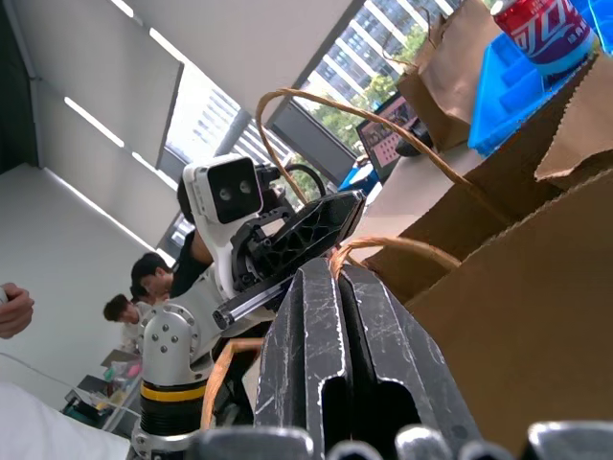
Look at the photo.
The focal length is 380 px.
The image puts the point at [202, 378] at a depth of 12.6 inches.
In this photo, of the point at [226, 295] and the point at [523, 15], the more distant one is the point at [523, 15].
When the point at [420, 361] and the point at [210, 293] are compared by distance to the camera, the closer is the point at [420, 361].
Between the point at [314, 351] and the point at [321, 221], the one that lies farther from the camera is the point at [321, 221].
